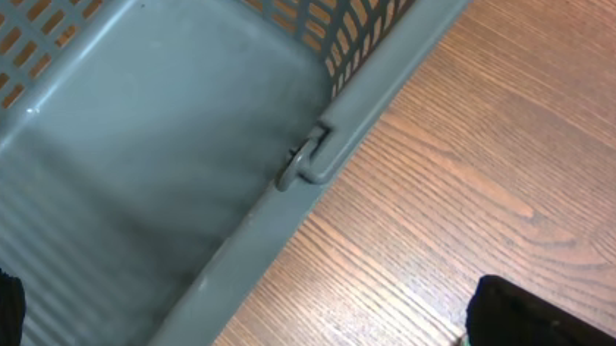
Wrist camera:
How far is the grey basket near (x=100, y=46) from my fingertips in cm? Format: JSON
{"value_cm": 40.0}
